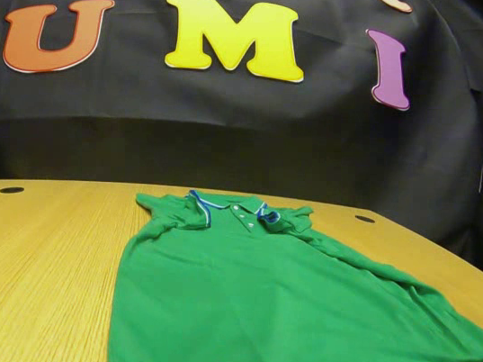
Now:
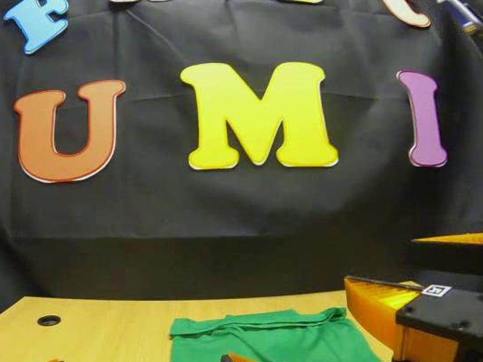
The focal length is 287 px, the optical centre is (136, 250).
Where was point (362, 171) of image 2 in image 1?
[326, 92]
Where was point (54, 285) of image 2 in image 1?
[18, 166]
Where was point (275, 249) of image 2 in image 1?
[237, 143]
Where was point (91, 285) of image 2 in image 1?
[57, 165]
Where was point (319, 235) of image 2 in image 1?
[281, 137]
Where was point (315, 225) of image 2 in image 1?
[277, 127]
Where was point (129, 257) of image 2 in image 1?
[97, 137]
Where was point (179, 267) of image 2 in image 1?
[144, 150]
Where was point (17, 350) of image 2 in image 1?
out of view
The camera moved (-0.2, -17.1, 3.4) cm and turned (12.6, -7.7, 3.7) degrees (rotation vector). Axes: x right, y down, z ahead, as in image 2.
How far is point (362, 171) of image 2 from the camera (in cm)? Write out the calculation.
Same point in image 1: (326, 92)
Lens distortion: too large to triangulate
Depth by eye ≈ 52.4 cm
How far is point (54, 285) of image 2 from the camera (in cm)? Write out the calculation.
Same point in image 1: (18, 166)
Lens distortion: too large to triangulate
Depth by eye ≈ 69.2 cm
